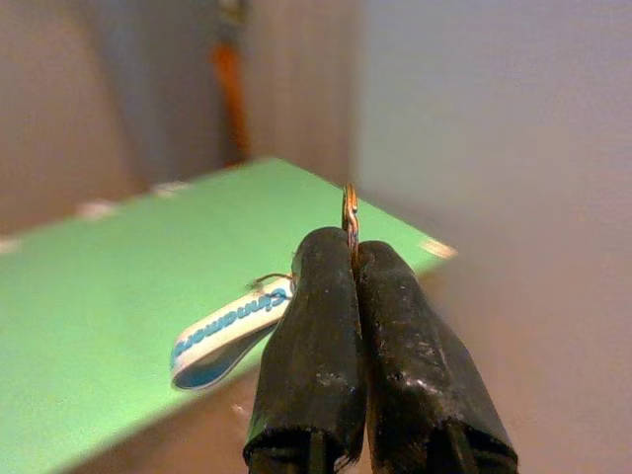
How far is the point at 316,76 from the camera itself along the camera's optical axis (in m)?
0.763

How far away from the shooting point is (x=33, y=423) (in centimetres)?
28.9

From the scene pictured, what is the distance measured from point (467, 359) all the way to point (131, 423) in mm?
296

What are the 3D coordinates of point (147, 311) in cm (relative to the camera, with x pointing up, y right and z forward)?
(-7.5, -16.1, 38.0)

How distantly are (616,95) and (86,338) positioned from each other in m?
0.504

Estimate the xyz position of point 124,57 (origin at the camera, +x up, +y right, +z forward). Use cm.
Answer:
(40.5, -44.3, 91.8)

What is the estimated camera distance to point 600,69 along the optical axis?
0.331m

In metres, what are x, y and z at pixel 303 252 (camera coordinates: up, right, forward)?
(-0.004, -0.003, 0.085)

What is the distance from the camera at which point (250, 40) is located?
847 millimetres

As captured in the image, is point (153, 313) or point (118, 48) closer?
point (153, 313)

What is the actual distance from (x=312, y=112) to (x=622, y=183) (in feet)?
1.851

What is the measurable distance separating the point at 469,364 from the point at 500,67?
409mm

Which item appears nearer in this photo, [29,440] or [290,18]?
[29,440]

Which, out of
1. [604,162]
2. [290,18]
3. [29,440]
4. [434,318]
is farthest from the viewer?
[290,18]

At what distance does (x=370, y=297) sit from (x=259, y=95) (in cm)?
89.3

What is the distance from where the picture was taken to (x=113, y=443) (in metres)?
0.285

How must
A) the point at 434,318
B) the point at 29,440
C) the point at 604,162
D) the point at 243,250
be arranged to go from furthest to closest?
1. the point at 243,250
2. the point at 604,162
3. the point at 29,440
4. the point at 434,318

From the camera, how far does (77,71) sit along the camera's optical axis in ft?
2.868

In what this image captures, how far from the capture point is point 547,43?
1.153 ft

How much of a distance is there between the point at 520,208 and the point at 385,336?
433 millimetres

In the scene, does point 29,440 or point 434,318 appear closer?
point 434,318

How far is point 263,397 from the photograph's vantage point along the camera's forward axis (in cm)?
5.9

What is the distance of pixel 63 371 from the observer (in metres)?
0.327
